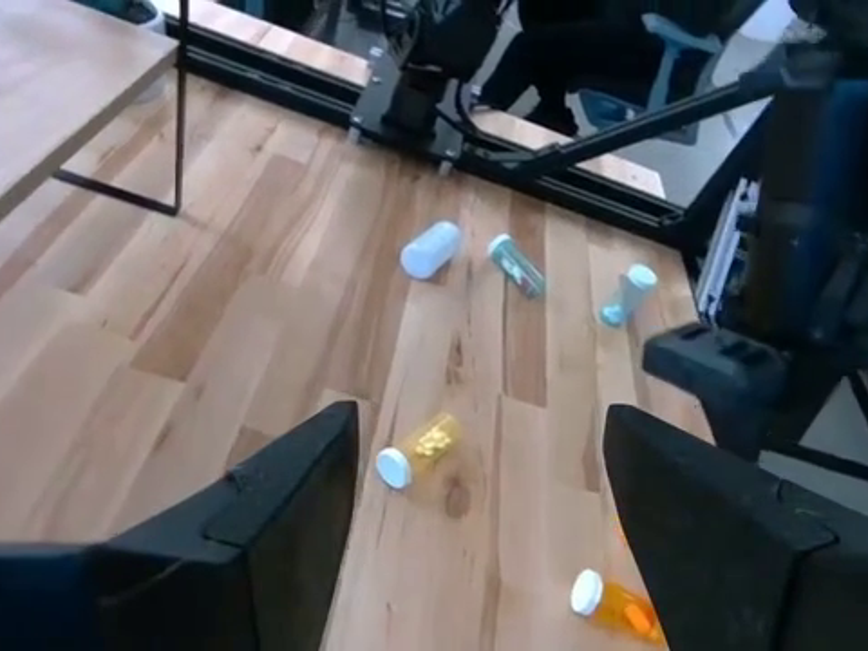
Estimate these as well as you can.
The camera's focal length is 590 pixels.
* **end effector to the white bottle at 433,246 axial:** 16.5 inches
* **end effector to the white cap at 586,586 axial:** 7.8 inches
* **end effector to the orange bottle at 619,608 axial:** 7.7 inches
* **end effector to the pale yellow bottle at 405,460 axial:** 9.3 inches
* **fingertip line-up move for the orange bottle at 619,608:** right 4.1 inches and down 9.5 inches
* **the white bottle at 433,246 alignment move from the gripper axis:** left 0.7 inches and down 2.1 inches
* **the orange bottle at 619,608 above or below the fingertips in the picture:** below
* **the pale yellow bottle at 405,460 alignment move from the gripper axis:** left 1.3 inches and down 6.1 inches
